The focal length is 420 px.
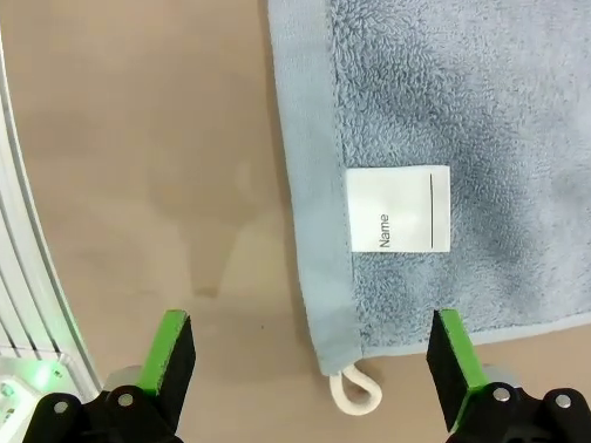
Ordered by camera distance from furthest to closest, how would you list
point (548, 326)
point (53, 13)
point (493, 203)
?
point (548, 326), point (493, 203), point (53, 13)

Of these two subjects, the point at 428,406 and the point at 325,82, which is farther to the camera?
the point at 428,406

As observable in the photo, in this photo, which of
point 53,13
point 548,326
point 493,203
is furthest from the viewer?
point 548,326

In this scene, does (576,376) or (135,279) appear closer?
(135,279)

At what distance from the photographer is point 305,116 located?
13.0 centimetres

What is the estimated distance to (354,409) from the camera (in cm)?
17.9

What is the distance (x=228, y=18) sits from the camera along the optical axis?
117 mm

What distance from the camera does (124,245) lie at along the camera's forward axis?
149 millimetres

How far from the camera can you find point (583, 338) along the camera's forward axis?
17.1cm

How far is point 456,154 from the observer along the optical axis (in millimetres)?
134

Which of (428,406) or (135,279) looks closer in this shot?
(135,279)

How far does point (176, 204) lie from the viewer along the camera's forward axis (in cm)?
14.2

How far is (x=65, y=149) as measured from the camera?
13.3 cm

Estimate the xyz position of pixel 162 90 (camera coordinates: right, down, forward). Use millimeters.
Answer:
(-42, -41, 126)

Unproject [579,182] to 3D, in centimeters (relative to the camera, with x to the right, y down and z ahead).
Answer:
(10.9, -1.4, 13.8)

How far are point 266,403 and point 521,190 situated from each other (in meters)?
0.141

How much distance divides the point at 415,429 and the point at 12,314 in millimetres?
365

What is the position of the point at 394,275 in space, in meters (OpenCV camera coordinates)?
(0.036, 0.020, 0.153)

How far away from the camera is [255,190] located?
0.140 metres

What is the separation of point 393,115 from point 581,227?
94 mm

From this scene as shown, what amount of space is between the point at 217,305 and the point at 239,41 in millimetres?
96

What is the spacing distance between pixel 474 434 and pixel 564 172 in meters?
0.106

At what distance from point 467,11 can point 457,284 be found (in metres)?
0.100
